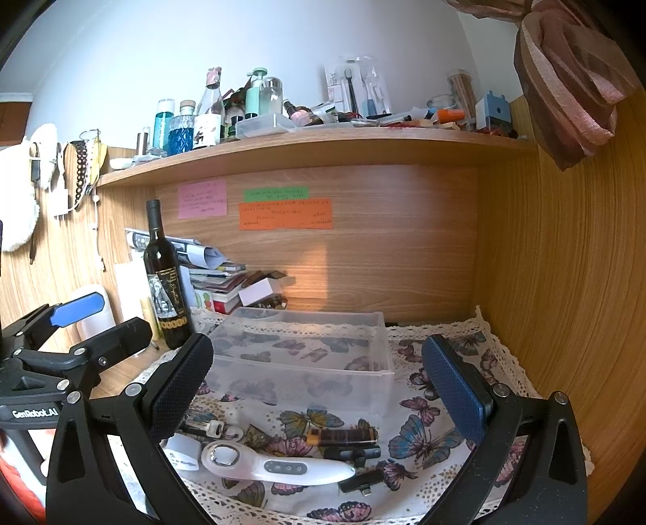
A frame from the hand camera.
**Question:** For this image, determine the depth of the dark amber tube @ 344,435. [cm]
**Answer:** About 23 cm

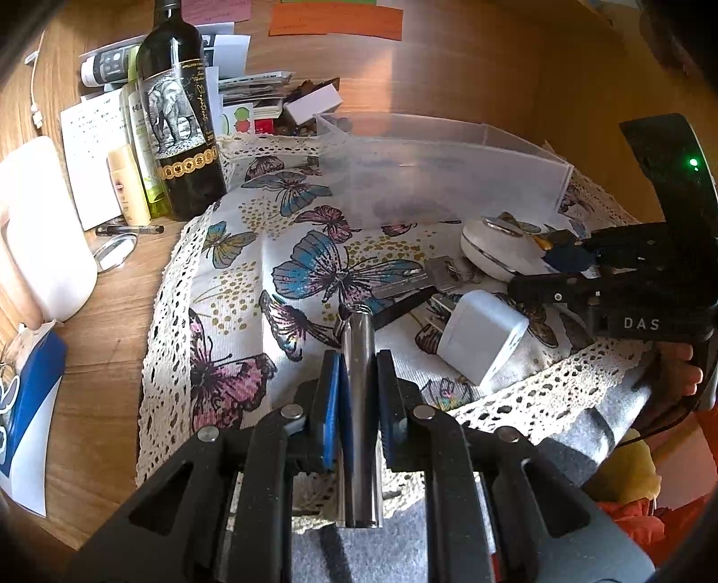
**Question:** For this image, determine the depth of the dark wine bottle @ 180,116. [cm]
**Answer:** About 17 cm

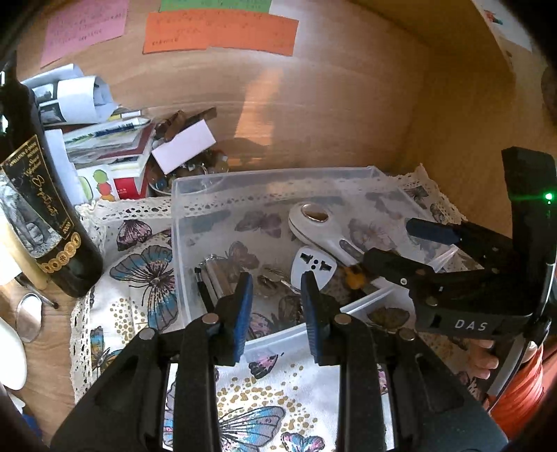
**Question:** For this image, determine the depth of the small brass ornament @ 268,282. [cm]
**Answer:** About 20 cm

